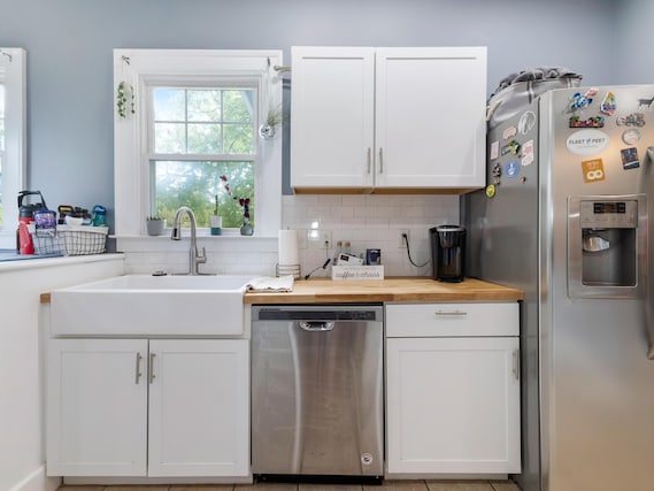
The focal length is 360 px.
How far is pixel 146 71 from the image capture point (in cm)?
218

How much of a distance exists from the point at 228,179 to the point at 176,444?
150 centimetres

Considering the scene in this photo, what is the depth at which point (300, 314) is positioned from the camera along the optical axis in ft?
5.25

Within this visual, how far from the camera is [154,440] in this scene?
1.58 metres

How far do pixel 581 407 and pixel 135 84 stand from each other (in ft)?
9.28

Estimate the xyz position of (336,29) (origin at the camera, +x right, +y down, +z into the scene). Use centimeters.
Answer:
(5, -134, 225)

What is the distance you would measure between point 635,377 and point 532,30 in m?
2.08

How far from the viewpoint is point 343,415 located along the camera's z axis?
5.29 ft

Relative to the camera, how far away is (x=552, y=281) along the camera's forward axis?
1.47 meters

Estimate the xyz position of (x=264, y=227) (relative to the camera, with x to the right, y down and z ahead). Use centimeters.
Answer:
(-39, -12, 226)

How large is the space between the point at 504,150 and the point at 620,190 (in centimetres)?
52

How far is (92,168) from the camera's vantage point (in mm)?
2229

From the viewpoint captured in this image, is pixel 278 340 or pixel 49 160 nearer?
pixel 278 340

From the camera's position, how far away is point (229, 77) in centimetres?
222

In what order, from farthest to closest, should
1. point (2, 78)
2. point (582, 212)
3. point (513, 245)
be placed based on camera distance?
point (2, 78)
point (513, 245)
point (582, 212)

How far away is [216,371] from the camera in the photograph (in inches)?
62.5

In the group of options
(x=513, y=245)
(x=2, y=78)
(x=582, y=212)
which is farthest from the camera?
(x=2, y=78)

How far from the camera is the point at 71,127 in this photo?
2210 mm

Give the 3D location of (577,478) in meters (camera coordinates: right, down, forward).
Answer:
(1.00, 0.93, 1.48)

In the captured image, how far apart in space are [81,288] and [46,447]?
2.34ft

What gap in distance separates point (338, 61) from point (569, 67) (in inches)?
60.7

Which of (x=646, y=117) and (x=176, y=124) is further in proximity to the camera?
(x=176, y=124)
